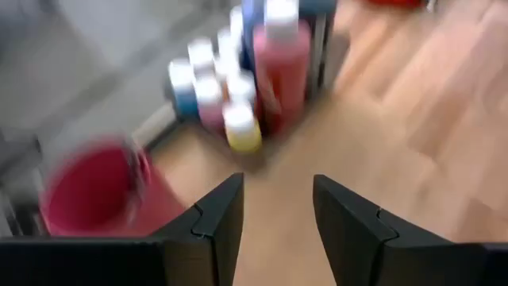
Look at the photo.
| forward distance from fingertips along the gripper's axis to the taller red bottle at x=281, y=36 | 4.8 inches. |
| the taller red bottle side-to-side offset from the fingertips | Right 0.4 inches. |
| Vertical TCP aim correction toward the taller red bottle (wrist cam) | Up. |
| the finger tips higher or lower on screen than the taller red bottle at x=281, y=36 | Lower. |
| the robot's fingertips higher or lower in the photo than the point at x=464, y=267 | Higher. |
